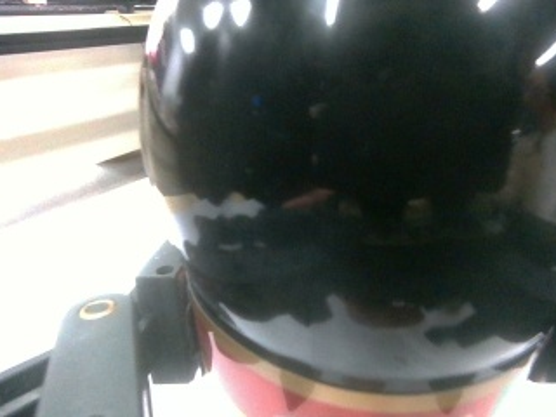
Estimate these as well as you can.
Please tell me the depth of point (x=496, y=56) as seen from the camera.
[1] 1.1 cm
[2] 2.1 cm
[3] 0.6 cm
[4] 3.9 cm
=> [4]
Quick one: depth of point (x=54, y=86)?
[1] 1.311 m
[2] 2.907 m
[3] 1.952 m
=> [1]
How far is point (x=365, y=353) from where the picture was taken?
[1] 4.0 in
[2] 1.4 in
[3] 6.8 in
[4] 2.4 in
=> [4]
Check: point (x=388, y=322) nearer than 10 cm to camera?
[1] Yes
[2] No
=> [1]
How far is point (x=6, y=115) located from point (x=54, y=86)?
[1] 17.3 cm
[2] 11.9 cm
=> [1]
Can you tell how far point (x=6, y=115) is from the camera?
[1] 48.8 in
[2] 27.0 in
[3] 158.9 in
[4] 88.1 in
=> [1]
